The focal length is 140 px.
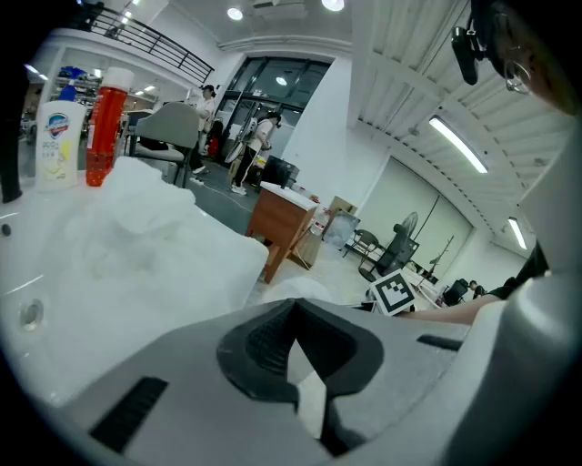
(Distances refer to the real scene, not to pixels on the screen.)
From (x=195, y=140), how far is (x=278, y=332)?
1303 millimetres

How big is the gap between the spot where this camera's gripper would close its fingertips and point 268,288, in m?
1.176

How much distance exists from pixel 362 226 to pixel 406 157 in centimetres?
206.1

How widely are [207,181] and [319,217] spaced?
222.1cm

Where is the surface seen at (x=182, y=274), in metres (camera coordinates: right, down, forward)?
(-0.102, 0.040, 0.104)

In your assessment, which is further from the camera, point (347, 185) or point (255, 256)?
point (347, 185)

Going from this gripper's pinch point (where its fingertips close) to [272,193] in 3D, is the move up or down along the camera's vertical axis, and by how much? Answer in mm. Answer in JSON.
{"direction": "up", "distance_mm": 331}

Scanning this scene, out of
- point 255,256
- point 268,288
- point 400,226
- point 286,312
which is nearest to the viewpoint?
point 286,312

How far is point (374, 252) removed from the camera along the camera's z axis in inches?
129.47

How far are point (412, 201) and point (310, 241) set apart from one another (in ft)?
9.527

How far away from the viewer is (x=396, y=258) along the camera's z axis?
2589 mm

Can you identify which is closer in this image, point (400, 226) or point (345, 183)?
point (400, 226)

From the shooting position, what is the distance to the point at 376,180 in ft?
9.488

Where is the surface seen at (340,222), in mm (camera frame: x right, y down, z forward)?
(1024, -183, 2831)

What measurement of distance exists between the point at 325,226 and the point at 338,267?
95.9 centimetres

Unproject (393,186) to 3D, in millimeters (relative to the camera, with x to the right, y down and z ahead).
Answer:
(2478, -1107, 2852)

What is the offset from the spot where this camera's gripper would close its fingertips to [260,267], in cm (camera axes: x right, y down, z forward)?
(-5.5, 0.0, 8.6)

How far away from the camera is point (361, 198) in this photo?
10.130ft

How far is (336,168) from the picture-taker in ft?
10.171

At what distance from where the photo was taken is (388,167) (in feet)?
9.130

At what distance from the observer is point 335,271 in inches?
79.94

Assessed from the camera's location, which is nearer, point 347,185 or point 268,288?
point 268,288

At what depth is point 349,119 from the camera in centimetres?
241.3

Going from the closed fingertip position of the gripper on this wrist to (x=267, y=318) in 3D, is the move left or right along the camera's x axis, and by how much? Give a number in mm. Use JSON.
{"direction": "left", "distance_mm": 23}

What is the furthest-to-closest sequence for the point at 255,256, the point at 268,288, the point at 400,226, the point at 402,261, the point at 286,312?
the point at 402,261
the point at 400,226
the point at 268,288
the point at 255,256
the point at 286,312

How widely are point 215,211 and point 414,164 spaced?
418.1 cm

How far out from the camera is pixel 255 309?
84mm
